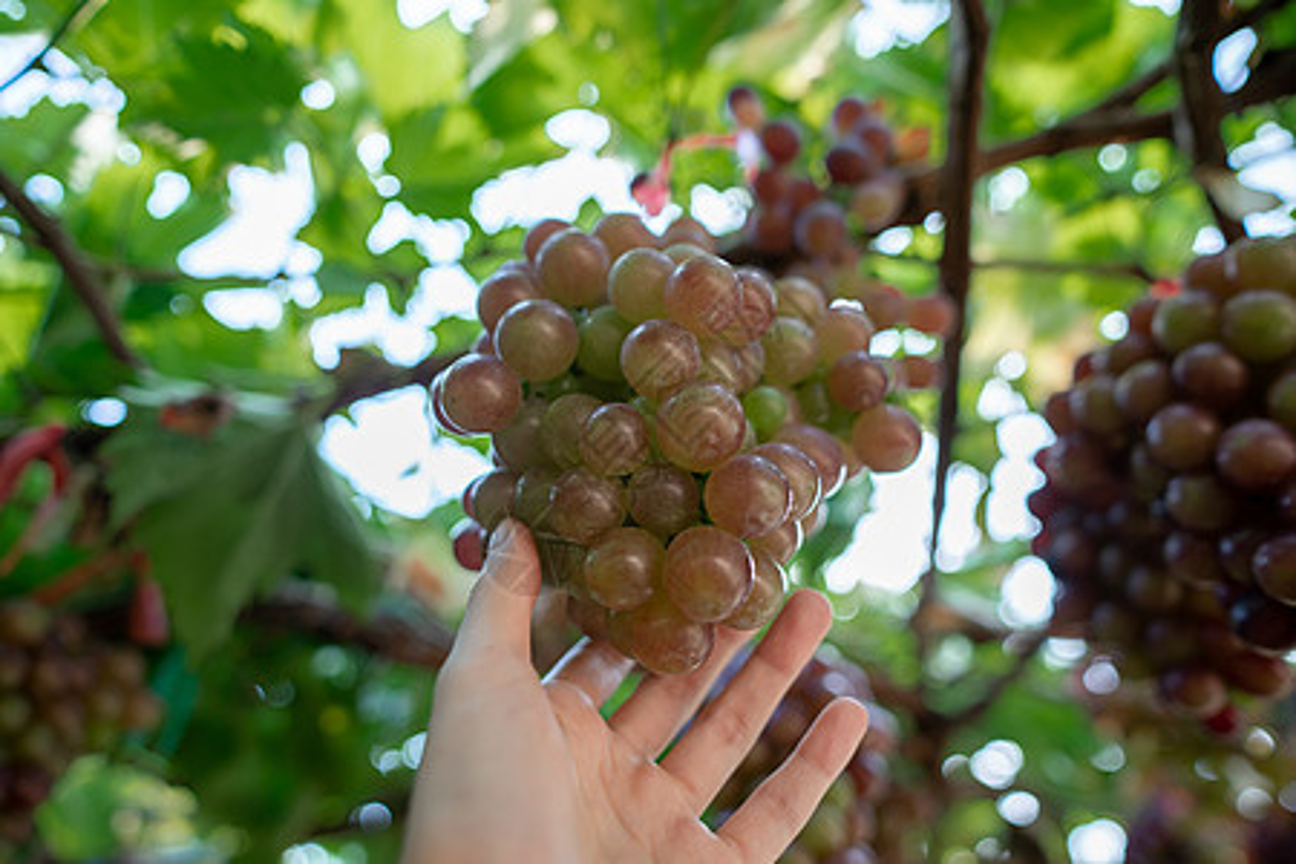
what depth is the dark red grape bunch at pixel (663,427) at roughly 15.9 inches
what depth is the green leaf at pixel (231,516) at roughly 27.1 inches
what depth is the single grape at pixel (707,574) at roughly 15.4 inches
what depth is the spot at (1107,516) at roughly 22.1 inches
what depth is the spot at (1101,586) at roughly 22.5 inches
